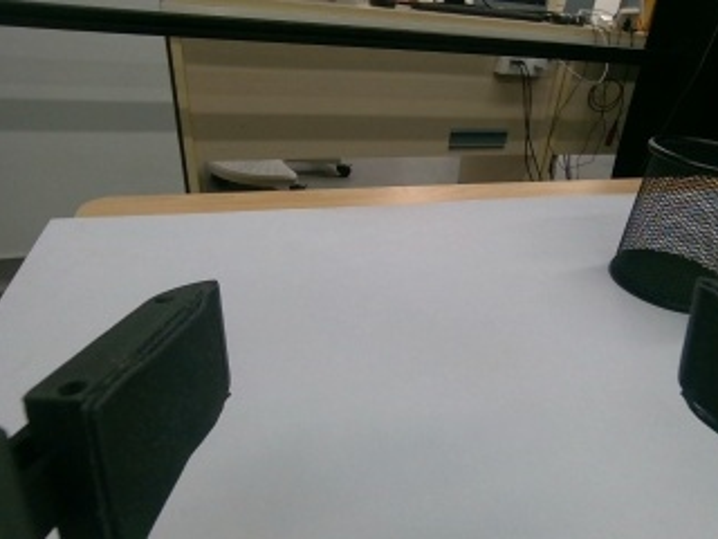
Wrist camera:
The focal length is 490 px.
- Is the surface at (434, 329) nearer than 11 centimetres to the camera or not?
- no
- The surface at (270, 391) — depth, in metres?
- 0.236 metres
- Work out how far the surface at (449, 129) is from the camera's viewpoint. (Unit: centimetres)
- 155.3 centimetres
